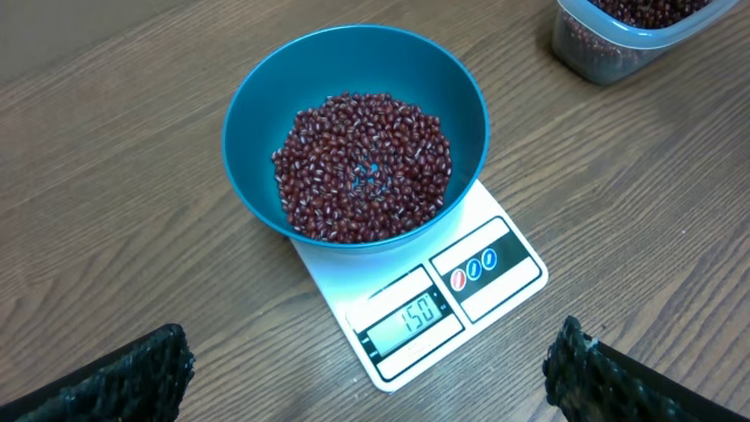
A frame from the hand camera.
Align with the display located at (x=417, y=315): left or right?
right

In this camera frame, is the bowl located at (x=363, y=59) above or below where the gripper is pointing, i.e. should it move up or down?
up

Along the approach axis only, how far from the fingertips to the display located at (x=417, y=315)? (Unit: inches)
approximately 5.5 inches

How far forward, along the gripper's axis, is the bowl located at (x=363, y=59) from the tips of the jaws? (Unit: inches)
approximately 9.5 inches

What's the left-right separation from the fingertips to the bowl located at (x=363, y=59)? (Unit: inches)
left 0.4 inches

